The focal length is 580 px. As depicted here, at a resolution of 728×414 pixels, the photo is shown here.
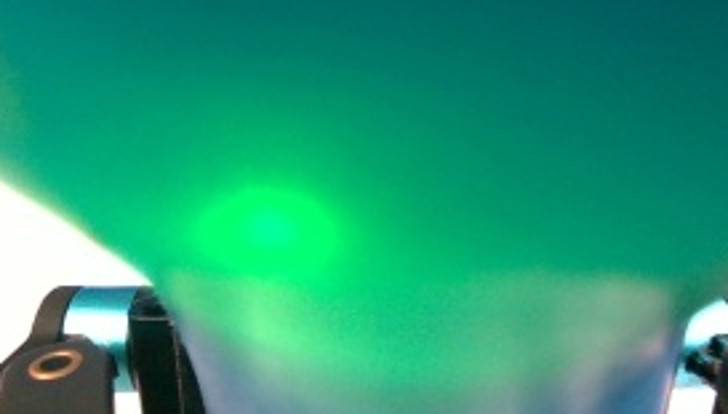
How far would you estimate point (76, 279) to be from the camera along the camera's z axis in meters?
0.199

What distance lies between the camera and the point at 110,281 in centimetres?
19.7

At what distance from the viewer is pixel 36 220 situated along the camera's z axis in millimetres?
223

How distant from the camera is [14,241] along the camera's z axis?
216mm
